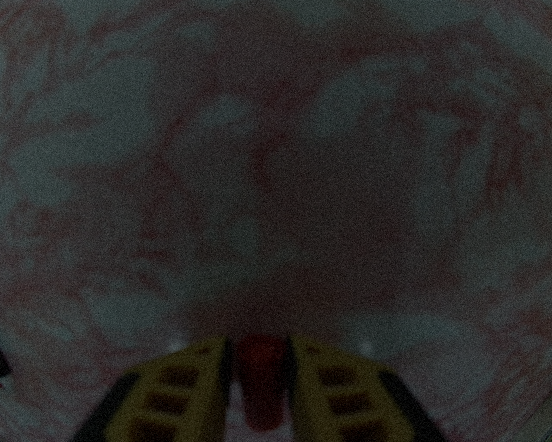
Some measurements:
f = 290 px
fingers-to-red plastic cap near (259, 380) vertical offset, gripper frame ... down by 0.4 cm
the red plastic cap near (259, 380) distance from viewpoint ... 8.3 cm
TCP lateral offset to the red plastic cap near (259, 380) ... left by 0.2 cm
